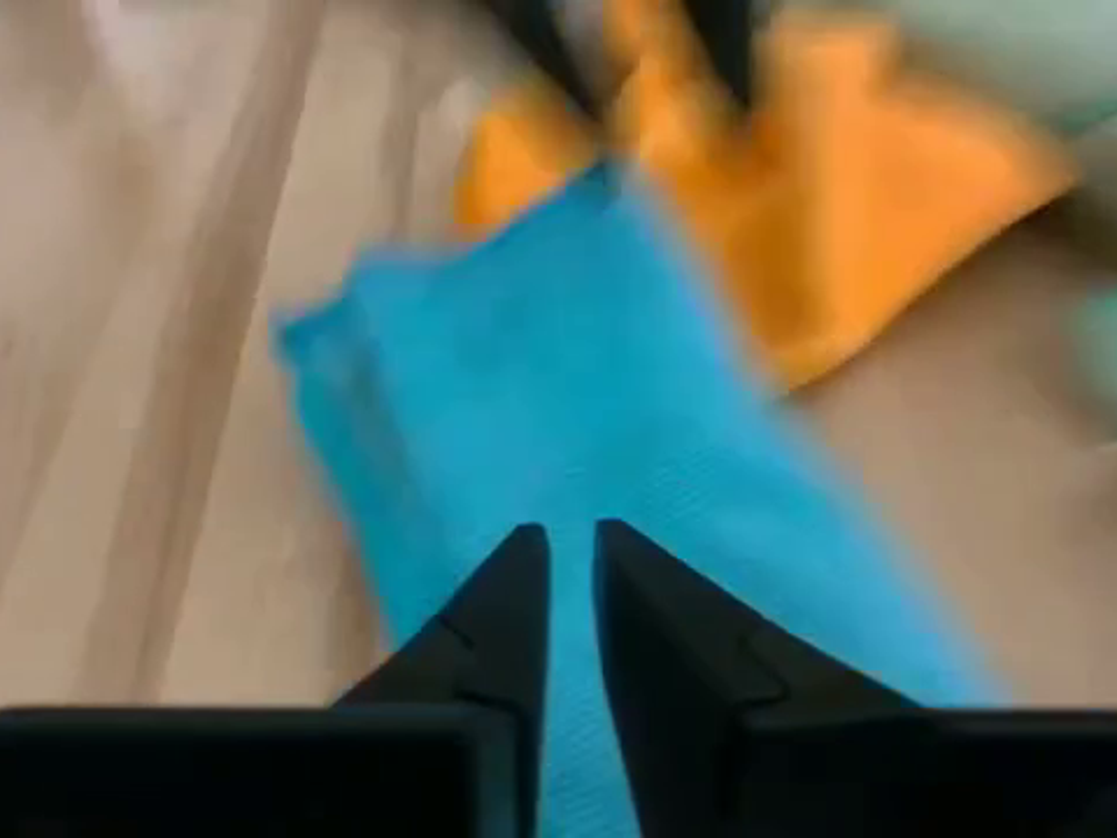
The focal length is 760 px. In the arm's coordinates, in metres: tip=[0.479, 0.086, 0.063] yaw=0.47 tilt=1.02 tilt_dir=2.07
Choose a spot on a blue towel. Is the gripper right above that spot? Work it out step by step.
Blue towel: at (529, 392)
Going straight down, the gripper lands at: (558, 703)
Error right in the picture ~ -0.004 m
Error up in the picture ~ 0.066 m
Picture right, in the arm's axes = (cos(yaw), sin(yaw)) = (cos(0.47), sin(0.47)) = (0.892, 0.453)
Picture up, in the arm's axes = (-sin(yaw), cos(yaw)) = (-0.453, 0.892)
Move = error right * picture right + error up * picture up = -0.004 * (0.892, 0.453) + 0.066 * (-0.453, 0.892) = (-0.033, 0.057) m
Target = tip + move = (0.479, 0.086) + (-0.033, 0.057) = (0.446, 0.143) m
Length of the move = sqrt((-0.033)**2 + 0.057**2) = 0.066 m
Lined up (within 0.02 m)? 0.066 >= 0.02, so no
